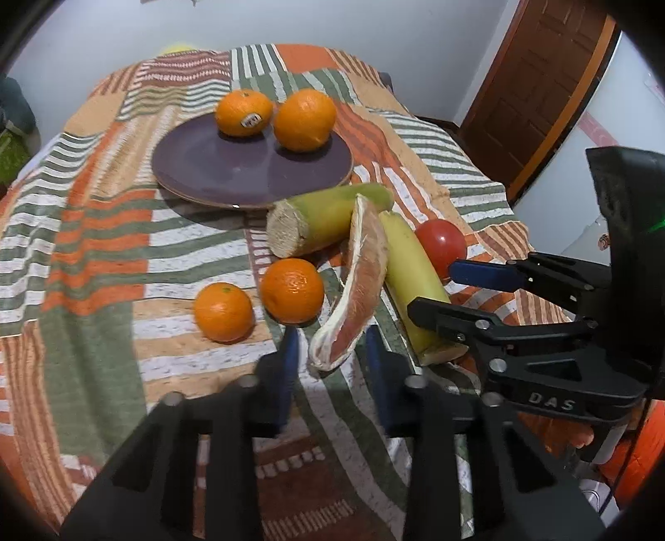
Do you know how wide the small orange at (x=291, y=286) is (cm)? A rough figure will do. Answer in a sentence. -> Side to side, the width of the small orange at (x=291, y=286) is about 3 centimetres.
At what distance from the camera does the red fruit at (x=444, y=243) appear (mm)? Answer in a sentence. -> The red fruit at (x=444, y=243) has a depth from the camera of 177 millimetres.
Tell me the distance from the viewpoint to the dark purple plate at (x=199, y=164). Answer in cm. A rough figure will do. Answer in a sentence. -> Along the camera's viewing axis, the dark purple plate at (x=199, y=164) is 20 centimetres out.
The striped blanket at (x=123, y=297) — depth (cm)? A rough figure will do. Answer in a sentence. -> The depth of the striped blanket at (x=123, y=297) is 12 centimetres.
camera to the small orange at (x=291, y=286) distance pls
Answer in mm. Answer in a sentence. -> From the viewpoint of this photo, the small orange at (x=291, y=286) is 131 millimetres away.
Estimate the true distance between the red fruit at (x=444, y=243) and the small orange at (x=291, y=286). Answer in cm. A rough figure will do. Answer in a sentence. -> The small orange at (x=291, y=286) lies at a distance from the red fruit at (x=444, y=243) of about 12 centimetres.
